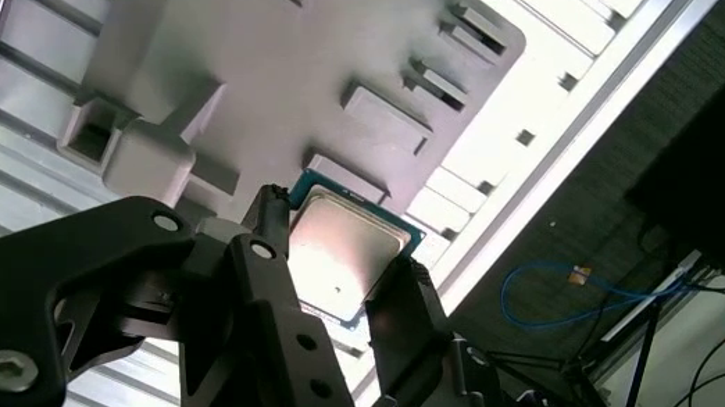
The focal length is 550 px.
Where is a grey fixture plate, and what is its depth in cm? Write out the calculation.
Location: (292, 50)
Edges: (85, 86), (495, 86)
Apparent size = 495 - 85 = 410 px
Physical size ≈ 24.9 cm
Depth = focal length × physical size / apparent size = 550 × 24.9 / 410 = 33.4 cm
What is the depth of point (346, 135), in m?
0.35
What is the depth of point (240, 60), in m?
0.33
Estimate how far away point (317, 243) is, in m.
0.16
